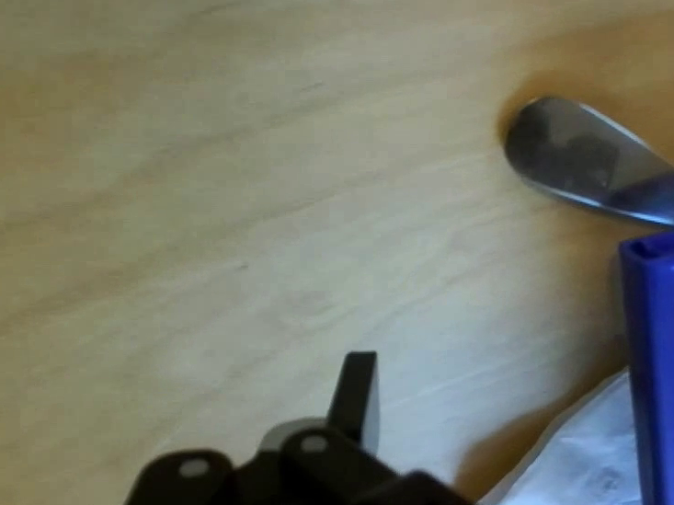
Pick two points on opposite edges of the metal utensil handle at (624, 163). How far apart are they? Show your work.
Real size ≈ 2.3 cm
Endpoints: (602, 209), (638, 137)
Size in pixels = √((638 − 602)² + (209 − 137)²) = 80 px
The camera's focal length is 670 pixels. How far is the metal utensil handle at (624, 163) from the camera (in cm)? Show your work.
Depth = focal length × real size ÷ size in pixels = 670 × 2.3 ÷ 80 = 19.3 cm
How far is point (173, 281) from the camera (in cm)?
19.4
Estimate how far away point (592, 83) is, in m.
0.183
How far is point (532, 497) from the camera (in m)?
0.257
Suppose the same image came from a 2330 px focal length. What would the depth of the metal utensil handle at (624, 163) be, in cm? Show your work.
Depth = focal length × real size ÷ size in pixels = 2330 × 2.3 ÷ 80 = 67.0 cm
